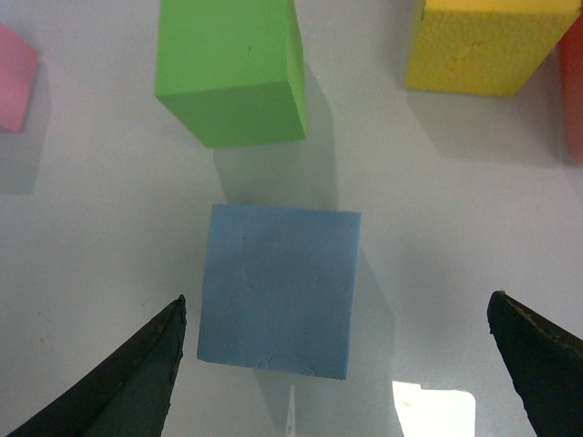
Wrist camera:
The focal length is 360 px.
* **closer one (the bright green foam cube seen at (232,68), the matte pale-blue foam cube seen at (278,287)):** matte pale-blue foam cube
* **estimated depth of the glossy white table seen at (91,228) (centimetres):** 23
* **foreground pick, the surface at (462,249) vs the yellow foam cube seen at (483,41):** yellow foam cube seen at (483,41)
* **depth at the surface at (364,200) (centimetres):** 20
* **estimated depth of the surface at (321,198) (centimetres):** 21
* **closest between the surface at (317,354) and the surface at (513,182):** surface at (317,354)
